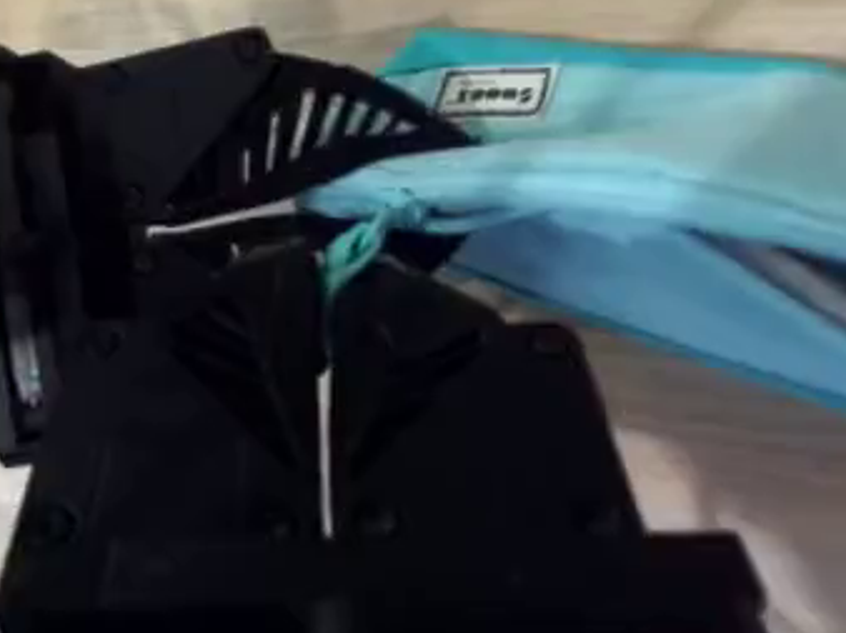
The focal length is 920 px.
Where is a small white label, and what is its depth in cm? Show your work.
Pixel: (481, 91)
Endpoints: (439, 91), (549, 91)
Size in pixels = 549 - 439 = 110 px
True size: about 3.2 cm
Depth = focal length * true size / size in pixels = 920 * 3.2 / 110 = 26.8 cm
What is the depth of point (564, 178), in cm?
21.3
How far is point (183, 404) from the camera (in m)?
0.132
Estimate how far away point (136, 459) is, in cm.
12.2
